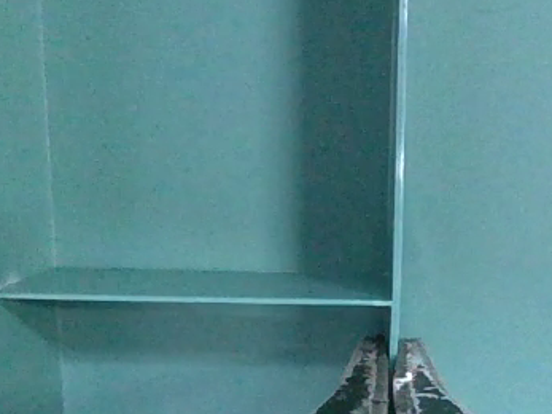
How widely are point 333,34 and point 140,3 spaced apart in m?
0.046

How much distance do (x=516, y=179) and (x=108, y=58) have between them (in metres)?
0.101

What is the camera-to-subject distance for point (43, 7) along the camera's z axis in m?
0.178

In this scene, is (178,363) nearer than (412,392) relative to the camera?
No

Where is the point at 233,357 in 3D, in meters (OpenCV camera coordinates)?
(-0.010, 0.038, 0.173)

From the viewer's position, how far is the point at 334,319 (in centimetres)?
16.7

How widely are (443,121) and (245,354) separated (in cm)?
7.4

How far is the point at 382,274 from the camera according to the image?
16.1 centimetres

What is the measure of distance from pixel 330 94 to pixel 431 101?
0.079 feet

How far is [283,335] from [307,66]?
0.065 m

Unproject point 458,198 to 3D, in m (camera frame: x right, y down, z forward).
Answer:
(0.043, -0.002, 0.157)

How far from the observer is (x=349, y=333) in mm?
166

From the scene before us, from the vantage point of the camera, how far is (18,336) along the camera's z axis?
0.168 m

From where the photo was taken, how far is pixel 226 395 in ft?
0.570

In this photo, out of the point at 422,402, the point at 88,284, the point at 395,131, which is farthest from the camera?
the point at 88,284

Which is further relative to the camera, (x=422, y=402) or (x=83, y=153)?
(x=83, y=153)

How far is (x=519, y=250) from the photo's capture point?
6.08 inches

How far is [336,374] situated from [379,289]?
0.033 metres

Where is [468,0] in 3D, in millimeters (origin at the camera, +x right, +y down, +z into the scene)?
(44, -47, 154)

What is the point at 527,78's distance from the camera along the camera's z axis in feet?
0.499

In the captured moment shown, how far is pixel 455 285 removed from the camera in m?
0.158

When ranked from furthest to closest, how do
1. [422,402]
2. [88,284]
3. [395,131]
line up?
[88,284]
[395,131]
[422,402]

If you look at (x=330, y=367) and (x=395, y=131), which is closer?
(x=395, y=131)
